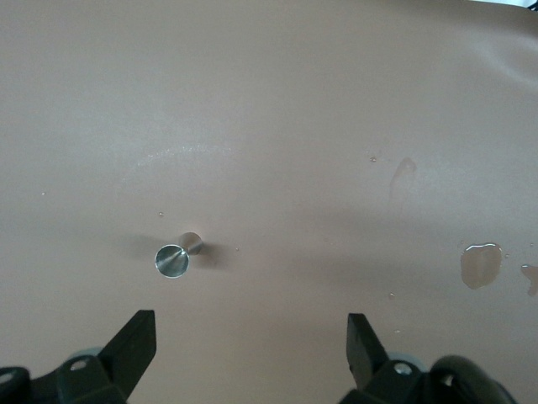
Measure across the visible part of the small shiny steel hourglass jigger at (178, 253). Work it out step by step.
Actual size ≈ 3.8 cm
Endpoints: (167, 245), (188, 261)
Size in pixels = √((188 − 167)² + (261 − 245)²) = 26 px
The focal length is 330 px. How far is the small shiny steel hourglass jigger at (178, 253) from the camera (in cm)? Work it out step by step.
Distance from the camera = focal length × actual size / size in pixels = 330 × 3.8 / 26 = 48.2 cm
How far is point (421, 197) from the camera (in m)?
0.575
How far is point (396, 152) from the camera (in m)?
0.567
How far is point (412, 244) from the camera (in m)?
0.582
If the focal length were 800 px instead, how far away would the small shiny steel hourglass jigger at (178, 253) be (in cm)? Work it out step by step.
Distance from the camera = focal length × actual size / size in pixels = 800 × 3.8 / 26 = 116.9 cm
